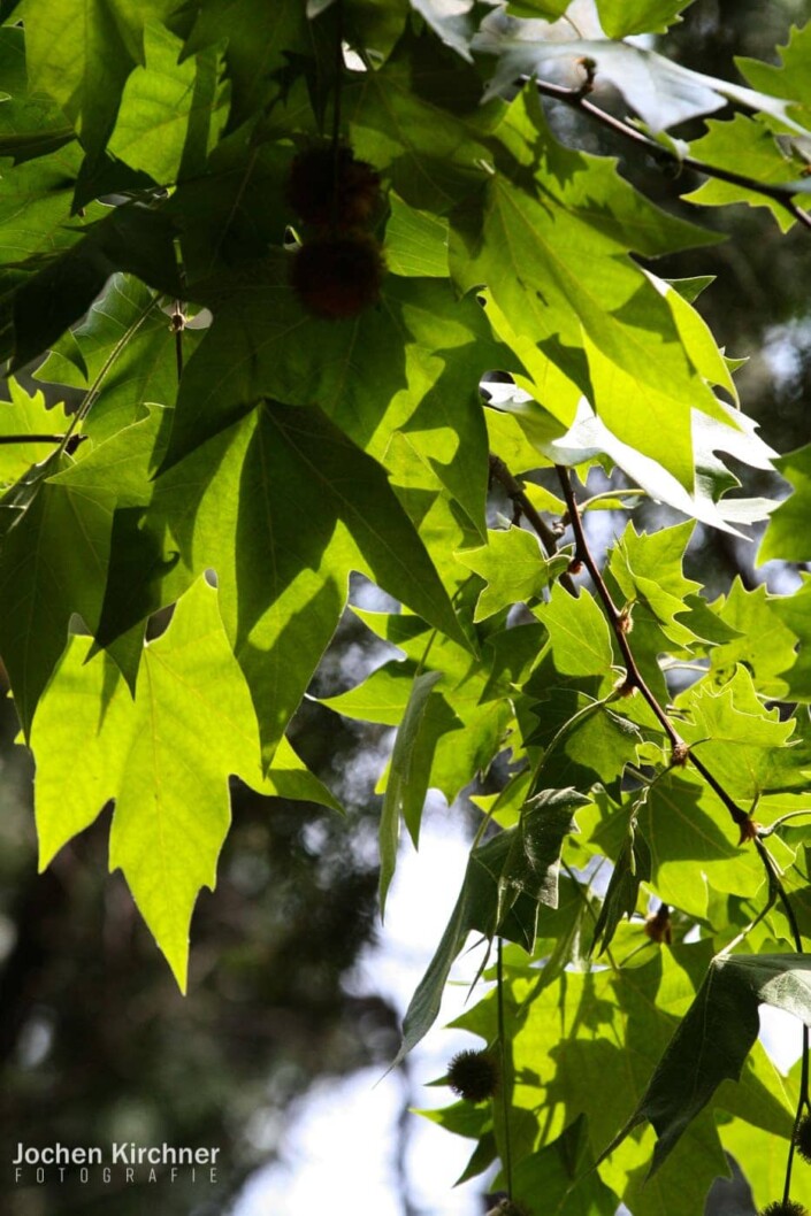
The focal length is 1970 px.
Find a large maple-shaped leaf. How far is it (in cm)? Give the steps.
Position in the image: (157, 762)
Edges: (178, 982), (200, 580)
Size in pixels = sqrt((200 - 178)^2 + (982 - 580)^2) = 403 px
Real size ≈ 15.1 cm
Distance = focal length * real size / size in pixels = 1970 * 15.1 / 403 = 73.8 cm
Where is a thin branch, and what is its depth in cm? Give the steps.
Position in the image: (632, 666)
Edges: (559, 464), (742, 840)
Size in pixels = sqrt((742 - 559)^2 + (840 - 464)^2) = 418 px
Real size ≈ 14.9 cm
Distance = focal length * real size / size in pixels = 1970 * 14.9 / 418 = 70.2 cm
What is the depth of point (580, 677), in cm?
72.3
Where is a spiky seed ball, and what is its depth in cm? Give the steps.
Position in the image: (333, 187)
Edges: (290, 171), (379, 205)
Size in pixels = sqrt((379 - 290)^2 + (205 - 171)^2) = 95 px
Real size ≈ 2.8 cm
Distance = focal length * real size / size in pixels = 1970 * 2.8 / 95 = 58.1 cm
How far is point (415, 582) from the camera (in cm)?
61.7
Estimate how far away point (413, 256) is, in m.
0.619
